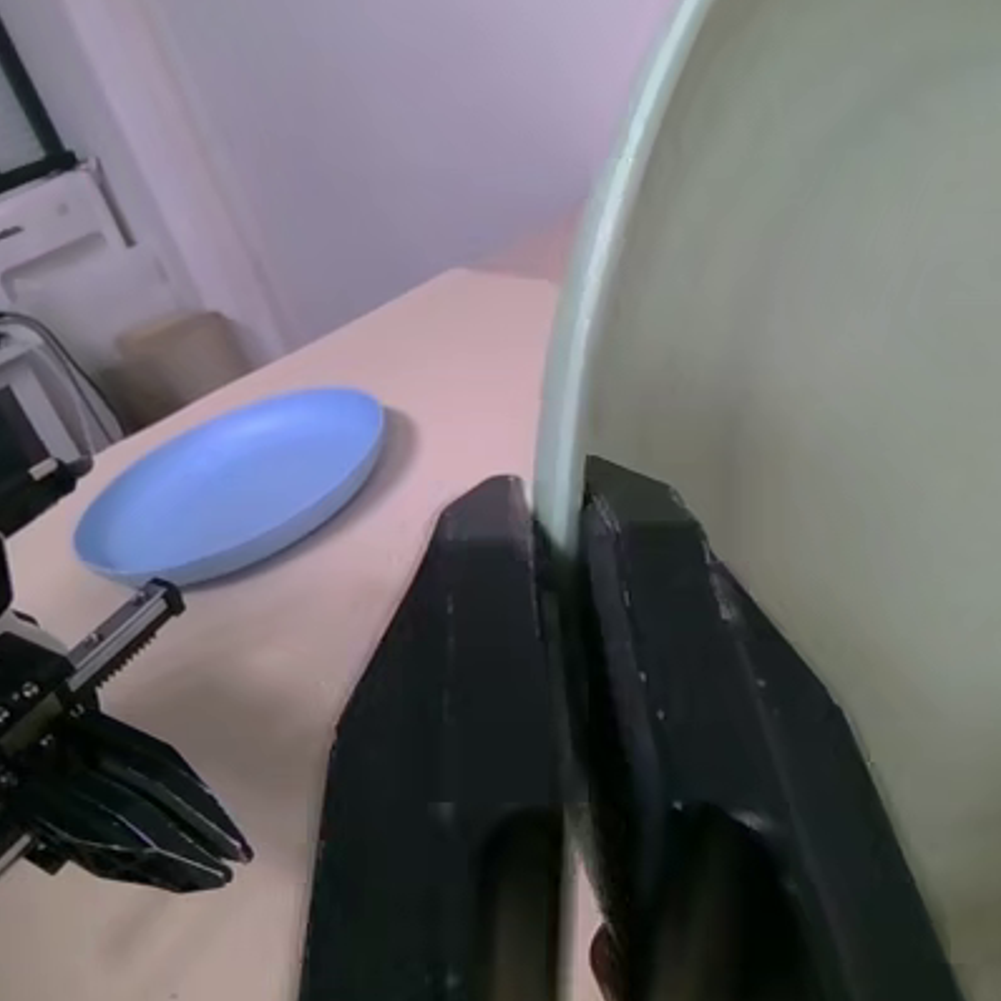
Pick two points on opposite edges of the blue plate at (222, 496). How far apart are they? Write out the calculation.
Physical size ≈ 19.1 cm
Endpoints: (86, 565), (382, 416)
Apparent size = √((382 − 86)² + (565 − 416)²) = 331 px
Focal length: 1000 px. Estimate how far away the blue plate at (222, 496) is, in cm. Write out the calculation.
Distance = focal length × physical size ÷ apparent size = 1000 × 19.1 ÷ 331 = 57.7 cm
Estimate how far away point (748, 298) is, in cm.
11.5
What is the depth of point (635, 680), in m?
0.065
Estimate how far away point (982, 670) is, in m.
0.140
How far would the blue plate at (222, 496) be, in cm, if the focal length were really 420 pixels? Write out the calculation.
Distance = focal length × physical size ÷ apparent size = 420 × 19.1 ÷ 331 = 24.2 cm
